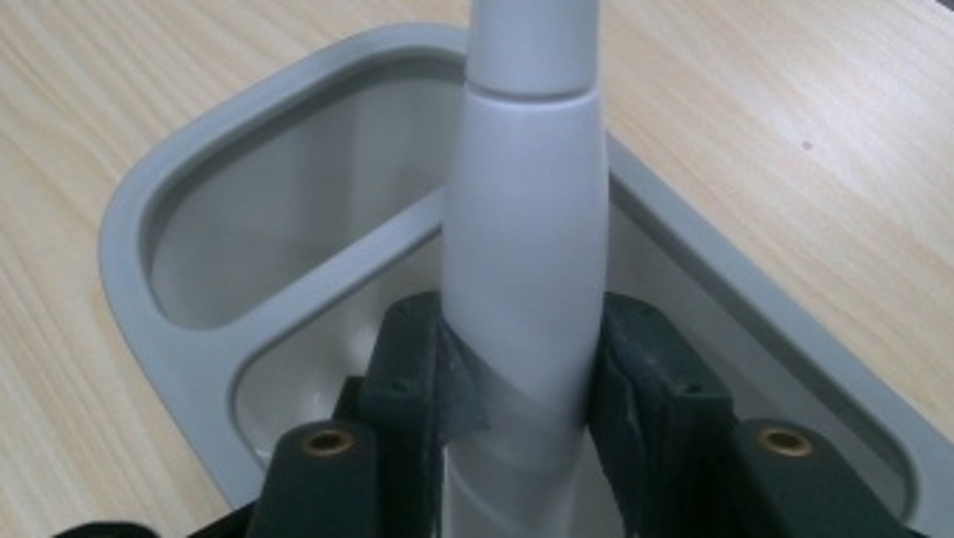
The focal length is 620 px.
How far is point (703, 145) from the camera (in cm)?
24.0
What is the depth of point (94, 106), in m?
0.236
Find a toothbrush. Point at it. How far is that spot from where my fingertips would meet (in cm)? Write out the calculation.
Where the fingertips would meet: pixel (509, 335), depth ≈ 11.2 cm
Toothbrush: pixel (525, 191), depth ≈ 7.8 cm
Ahead = object depth − fingertip depth = 7.8 − 11.2 = -3.4 cm
Right of the fingertips ≈ -0.1 cm
Down from the fingertips ≈ -2.0 cm
Total distance = √(ahead² + right² + down²) = √((-3.4)² + (-0.1)² + (-2.0)²) = 3.9 cm
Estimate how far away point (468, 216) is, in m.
0.082
